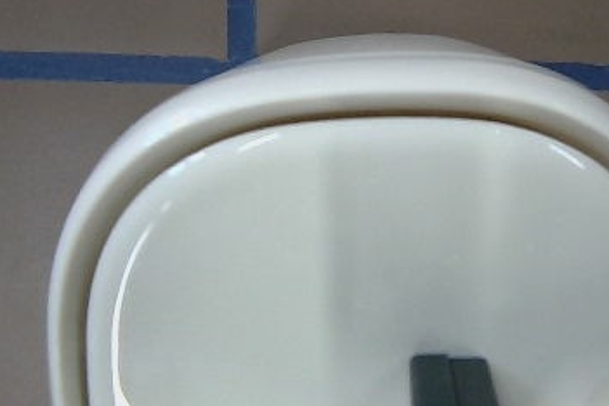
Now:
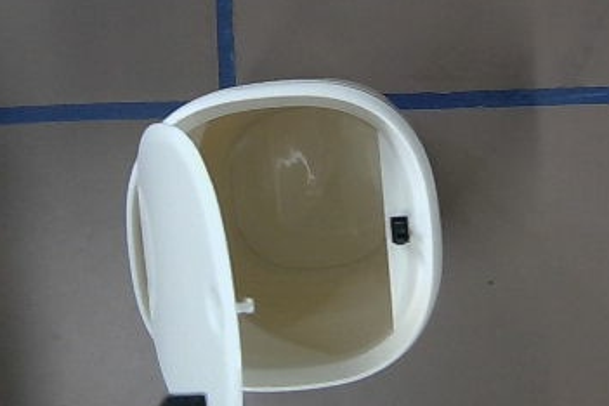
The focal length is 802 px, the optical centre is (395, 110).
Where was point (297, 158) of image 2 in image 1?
hidden
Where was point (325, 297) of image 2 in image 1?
hidden
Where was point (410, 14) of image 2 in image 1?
out of view
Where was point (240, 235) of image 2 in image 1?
hidden
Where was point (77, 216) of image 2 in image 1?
out of view
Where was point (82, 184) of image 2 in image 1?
out of view
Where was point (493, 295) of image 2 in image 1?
out of view
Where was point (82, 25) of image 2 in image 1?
out of view
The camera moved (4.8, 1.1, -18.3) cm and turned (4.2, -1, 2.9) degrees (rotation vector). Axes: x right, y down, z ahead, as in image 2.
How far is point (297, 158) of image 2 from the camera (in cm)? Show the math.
Same point in image 1: hidden, so can't triangulate
Depth by eye: about 45.6 cm
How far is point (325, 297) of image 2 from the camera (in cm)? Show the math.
Same point in image 1: hidden, so can't triangulate
Depth by eye: about 43.7 cm
